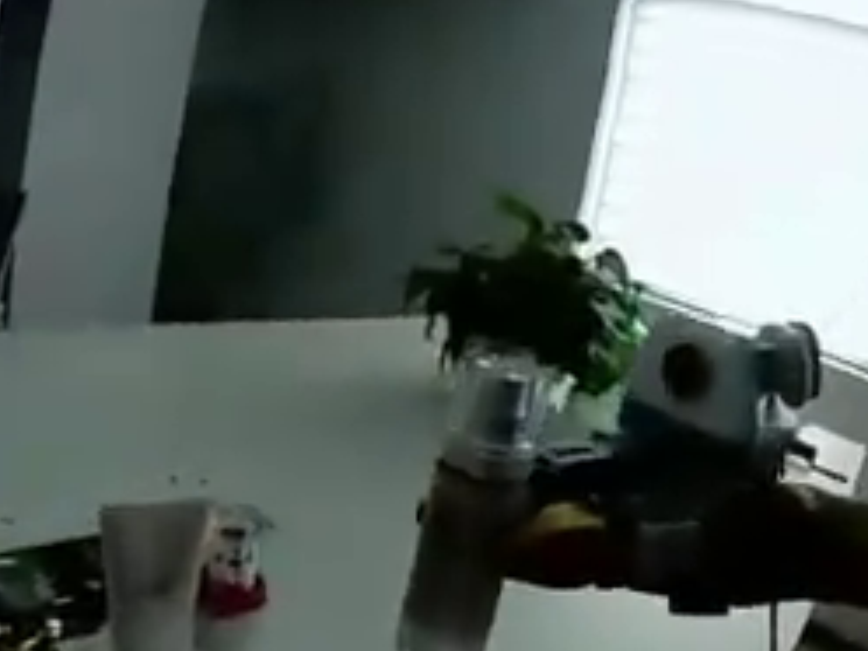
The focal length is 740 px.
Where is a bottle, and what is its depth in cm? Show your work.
Location: (477, 502)
Opposite edges: (428, 504), (512, 528)
Span in pixels = √((512 - 428)² + (528 - 504)²) = 87 px
Physical span ≈ 3.1 cm
Distance = focal length · physical span / span in pixels = 740 · 3.1 / 87 = 26.4 cm
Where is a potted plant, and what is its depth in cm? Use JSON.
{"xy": [554, 295], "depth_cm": 111.6}
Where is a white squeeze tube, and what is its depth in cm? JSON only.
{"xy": [148, 540], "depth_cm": 34.6}
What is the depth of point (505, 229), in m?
2.814
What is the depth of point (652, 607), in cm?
69.7
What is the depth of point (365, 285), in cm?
328.0
